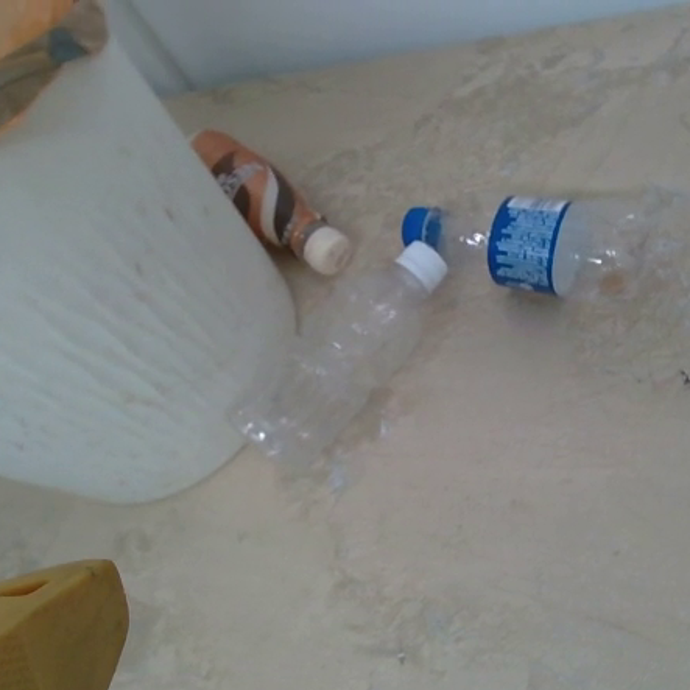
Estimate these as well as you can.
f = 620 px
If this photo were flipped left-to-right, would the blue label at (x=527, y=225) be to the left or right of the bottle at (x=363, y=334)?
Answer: left
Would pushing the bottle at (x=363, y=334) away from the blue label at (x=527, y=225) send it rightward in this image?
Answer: no
